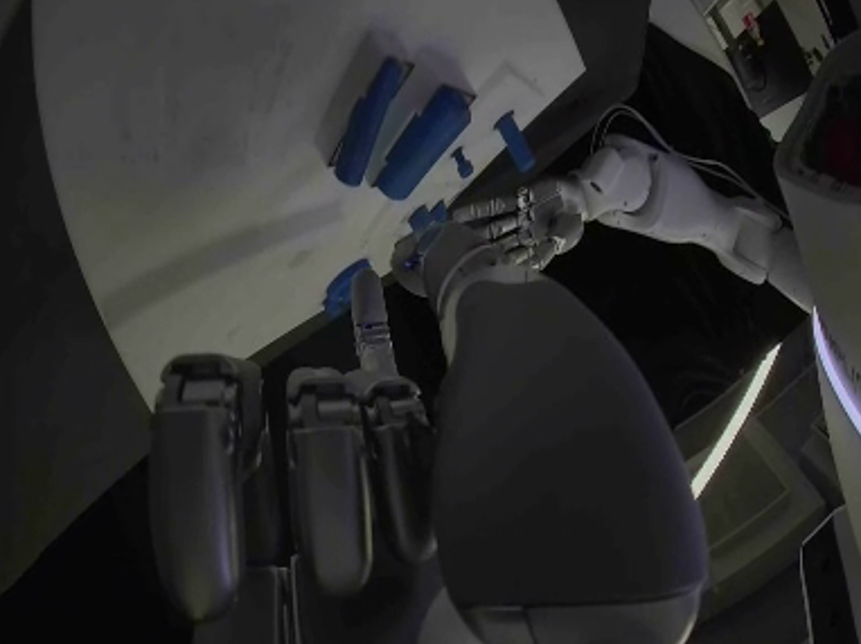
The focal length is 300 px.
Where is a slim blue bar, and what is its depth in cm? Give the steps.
Position in the image: (429, 136)
Edge pixels: (383, 190), (462, 94)
Apparent span = sqrt((462 - 383)^2 + (190 - 94)^2) = 124 px
True span ≈ 6.1 cm
Depth = focal length * true span / apparent span = 300 * 6.1 / 124 = 14.8 cm
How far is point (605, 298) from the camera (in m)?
0.990
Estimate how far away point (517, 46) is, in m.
0.160
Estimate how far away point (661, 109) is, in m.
0.909
